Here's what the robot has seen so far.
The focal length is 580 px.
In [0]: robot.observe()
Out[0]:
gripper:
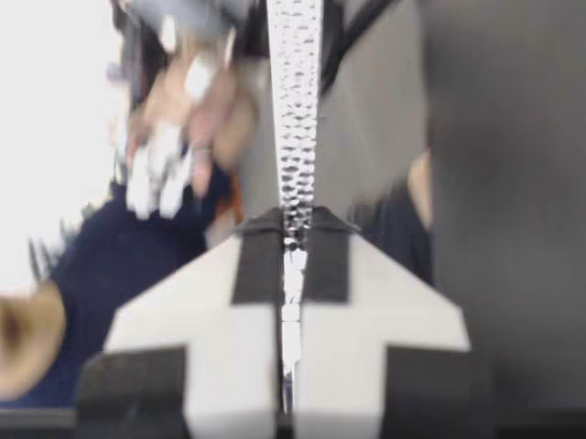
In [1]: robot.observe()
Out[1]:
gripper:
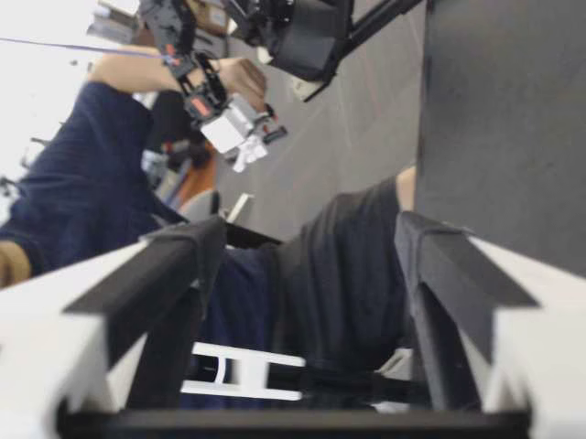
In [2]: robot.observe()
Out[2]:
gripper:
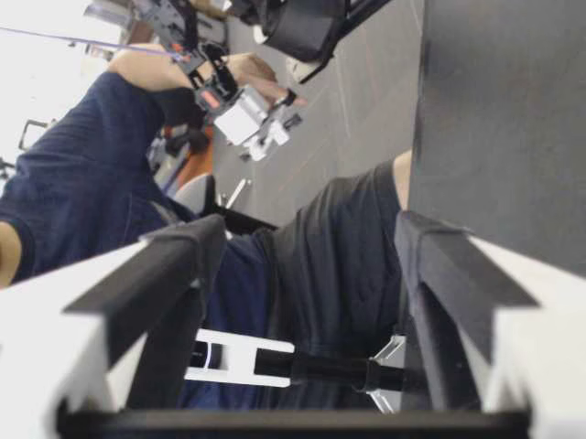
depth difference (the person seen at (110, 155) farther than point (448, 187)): 9 in.
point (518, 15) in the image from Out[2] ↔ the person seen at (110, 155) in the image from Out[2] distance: 20 in.
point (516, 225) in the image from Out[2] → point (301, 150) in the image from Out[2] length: 79 in.
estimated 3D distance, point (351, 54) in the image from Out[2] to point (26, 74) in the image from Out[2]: 101 in.
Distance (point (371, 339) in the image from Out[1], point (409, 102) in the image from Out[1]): 49 in.
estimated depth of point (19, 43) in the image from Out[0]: 113 in.
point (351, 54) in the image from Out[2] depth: 86 in.
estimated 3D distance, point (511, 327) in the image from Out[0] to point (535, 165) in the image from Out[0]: 5 in.
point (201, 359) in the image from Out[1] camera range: 17 in.
